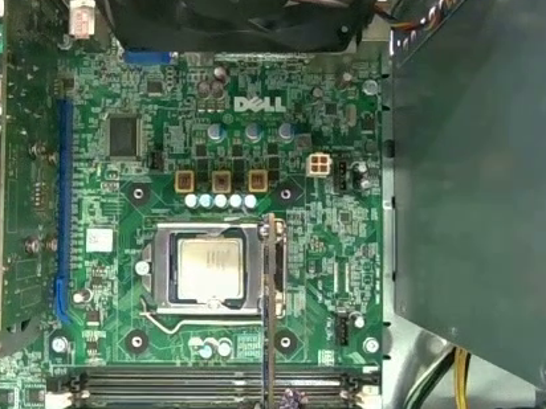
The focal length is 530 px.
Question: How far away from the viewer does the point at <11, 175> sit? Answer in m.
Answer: 0.196 m

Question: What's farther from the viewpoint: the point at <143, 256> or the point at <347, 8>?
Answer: the point at <143, 256>

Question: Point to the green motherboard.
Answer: <159, 158>

